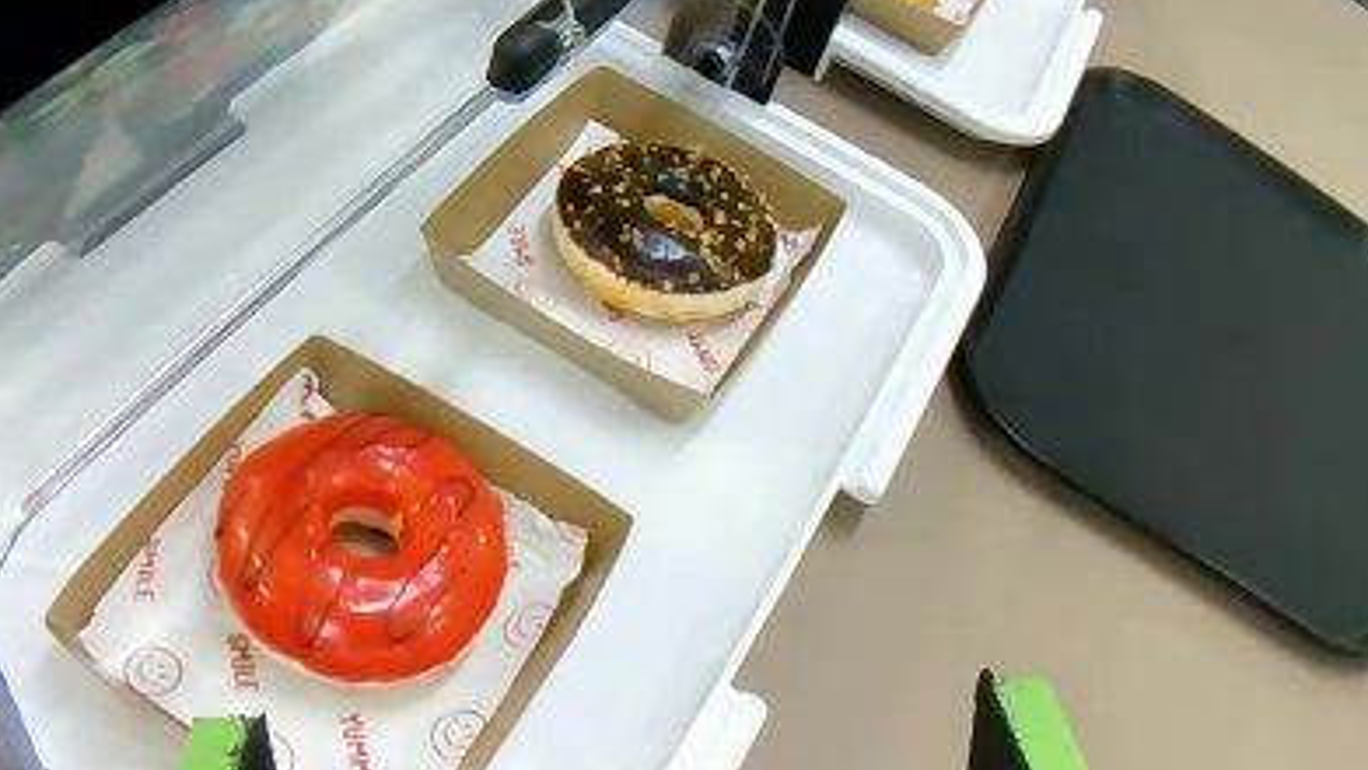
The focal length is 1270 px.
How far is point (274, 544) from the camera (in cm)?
38.0
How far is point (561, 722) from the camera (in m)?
0.400
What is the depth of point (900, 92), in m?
0.644
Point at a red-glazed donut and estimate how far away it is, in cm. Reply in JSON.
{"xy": [344, 614], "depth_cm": 37.3}
